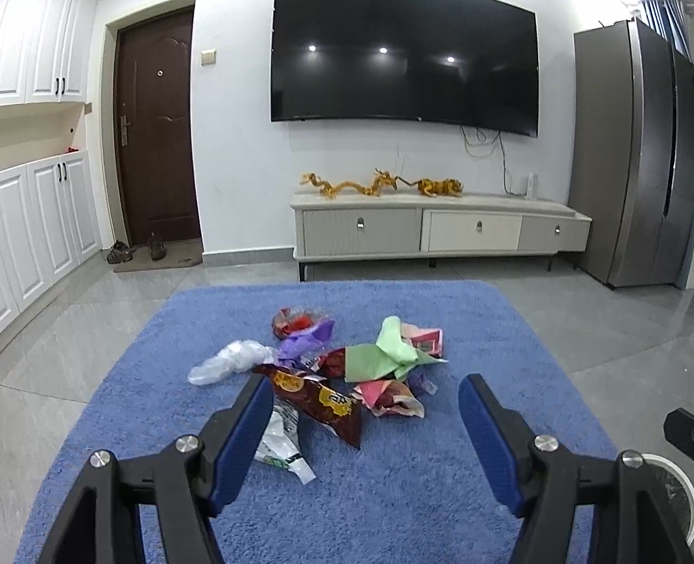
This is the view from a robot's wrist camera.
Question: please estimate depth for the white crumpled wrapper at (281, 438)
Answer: 240 mm or so.

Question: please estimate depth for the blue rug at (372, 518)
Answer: 194 mm or so.

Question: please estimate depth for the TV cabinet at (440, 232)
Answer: 1591 mm or so.

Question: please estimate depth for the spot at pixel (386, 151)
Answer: 1665 mm or so.

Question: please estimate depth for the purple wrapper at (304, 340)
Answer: 304 mm or so.

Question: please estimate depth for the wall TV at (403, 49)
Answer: 1367 mm or so.

